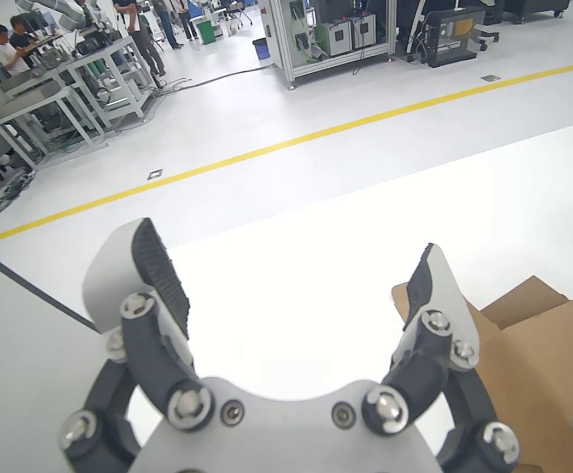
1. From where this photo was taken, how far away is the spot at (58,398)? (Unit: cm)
45.7
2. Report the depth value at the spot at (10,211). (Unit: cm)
244.5
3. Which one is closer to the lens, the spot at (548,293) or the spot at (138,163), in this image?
spot at (548,293)
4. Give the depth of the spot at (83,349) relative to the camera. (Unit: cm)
56.4
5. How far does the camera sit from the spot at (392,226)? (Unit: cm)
41.2
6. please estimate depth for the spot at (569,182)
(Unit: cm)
38.8
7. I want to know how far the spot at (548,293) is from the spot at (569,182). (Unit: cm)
29.0
